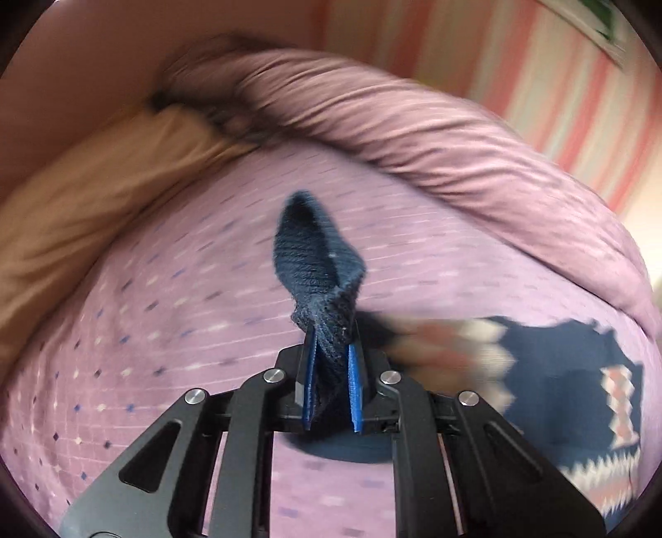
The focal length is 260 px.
Question: Is pixel (x=343, y=174) less than 9 inches away from where the picture was taken?
Answer: No.

Question: dist pixel (x=467, y=389) to pixel (x=209, y=380)? Tell me briefly.
Answer: About 9.0 inches apart.

Question: which of pixel (x=477, y=184) and pixel (x=467, y=389) does the camera see from farther away
Tell me briefly.
Answer: Looks like pixel (x=477, y=184).

Question: Would pixel (x=254, y=63) be farther from the viewpoint than pixel (x=137, y=376)?
Answer: Yes.

